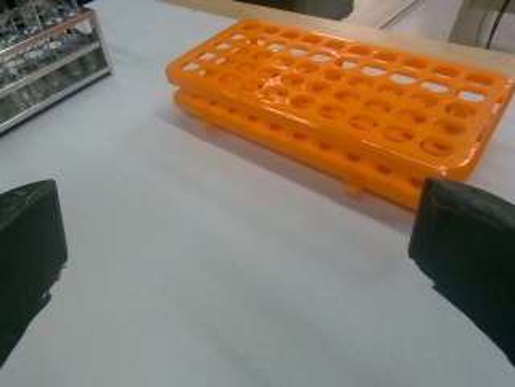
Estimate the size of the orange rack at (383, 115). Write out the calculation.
Actual span ~ 23.5 cm
Edge pixels: (167, 75), (483, 147)
Span in pixels = sqrt((483 - 167)**2 + (147 - 75)**2) = 324 px
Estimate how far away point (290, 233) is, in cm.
23.4
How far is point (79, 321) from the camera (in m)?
0.206
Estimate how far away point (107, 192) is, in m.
0.279
